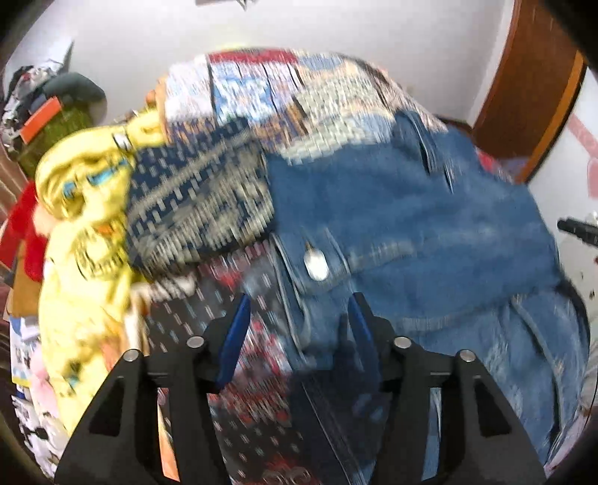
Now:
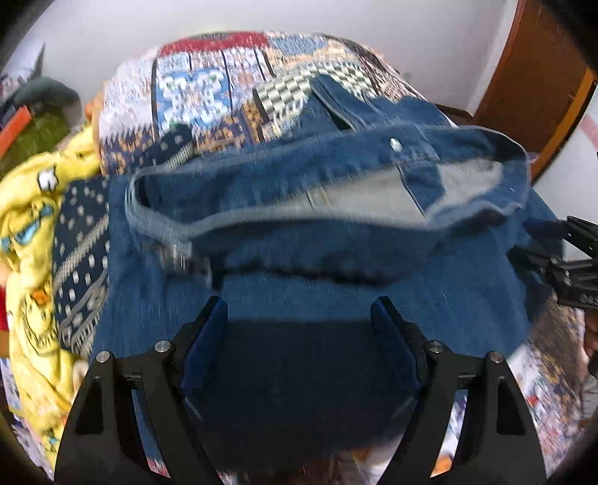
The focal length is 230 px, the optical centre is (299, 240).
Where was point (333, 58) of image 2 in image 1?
[349, 73]
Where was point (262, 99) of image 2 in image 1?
[301, 103]
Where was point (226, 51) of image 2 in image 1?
[265, 64]
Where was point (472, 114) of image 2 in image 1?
[471, 125]
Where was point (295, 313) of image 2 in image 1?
[346, 203]
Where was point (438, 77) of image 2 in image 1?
[439, 89]
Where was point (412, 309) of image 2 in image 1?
[411, 209]
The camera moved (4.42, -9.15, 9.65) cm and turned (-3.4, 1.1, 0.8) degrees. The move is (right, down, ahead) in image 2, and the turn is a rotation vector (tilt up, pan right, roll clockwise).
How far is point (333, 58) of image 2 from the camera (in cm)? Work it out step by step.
Match in image 1: (349, 73)
Lens distortion: too large to triangulate
Depth ≈ 31.7 cm
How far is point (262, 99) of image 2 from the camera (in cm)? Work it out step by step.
Match in image 1: (301, 103)
Lens distortion: too large to triangulate
Depth ≈ 27.8 cm
